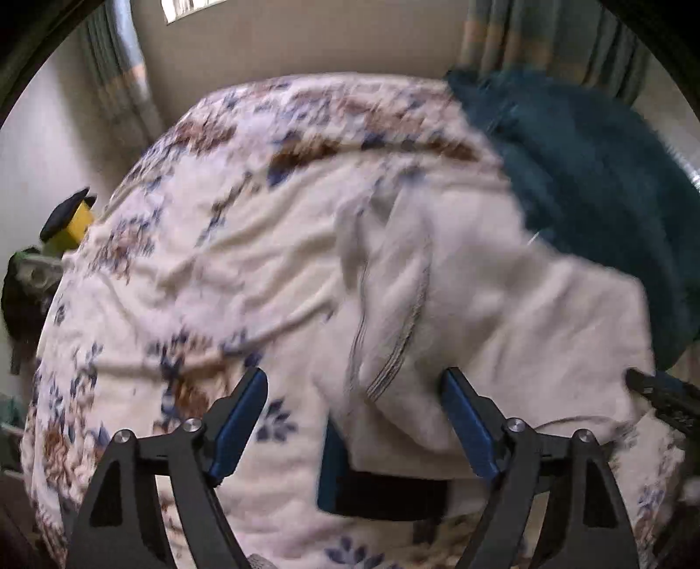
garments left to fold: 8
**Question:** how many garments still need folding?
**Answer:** 8 garments

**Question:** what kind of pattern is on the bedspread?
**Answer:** a floral print

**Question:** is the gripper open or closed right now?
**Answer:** the gripper is open.

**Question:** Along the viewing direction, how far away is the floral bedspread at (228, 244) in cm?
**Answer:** About 38.3 centimeters

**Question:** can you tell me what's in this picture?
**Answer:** a gripper is over a bed with a flowery cover, with a pale zippered garment and some dark teal fabric lying on it.

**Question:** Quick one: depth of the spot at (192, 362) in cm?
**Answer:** About 29.2 centimeters

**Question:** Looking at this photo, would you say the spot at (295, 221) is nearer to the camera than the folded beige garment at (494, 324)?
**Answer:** No

